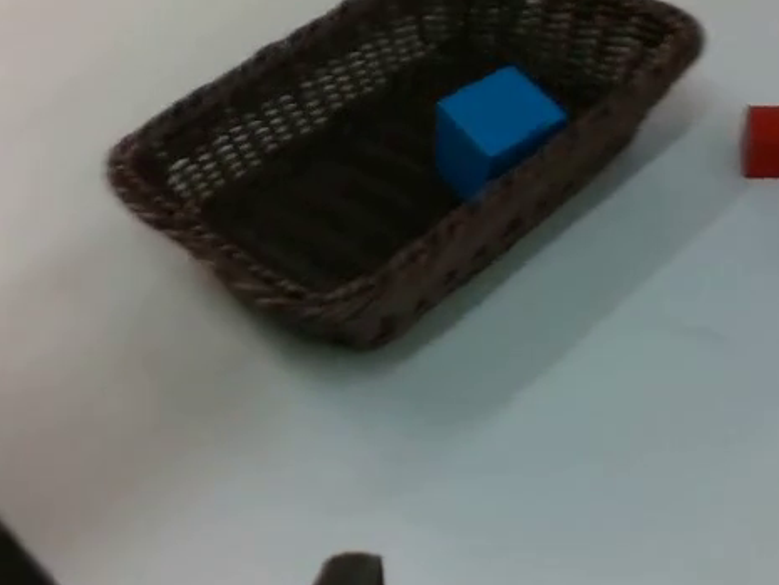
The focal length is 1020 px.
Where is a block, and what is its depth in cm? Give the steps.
Position in the image: (500, 126)
Endpoints: (435, 166), (538, 86)
Size in the image = sqrt((538 - 435)**2 + (166 - 86)**2) = 130 px
Real size ~ 7.1 cm
Distance = focal length * real size / size in the image = 1020 * 7.1 / 130 = 55.7 cm
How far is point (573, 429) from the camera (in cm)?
47.2
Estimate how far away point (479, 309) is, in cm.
52.5
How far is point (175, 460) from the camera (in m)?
0.473
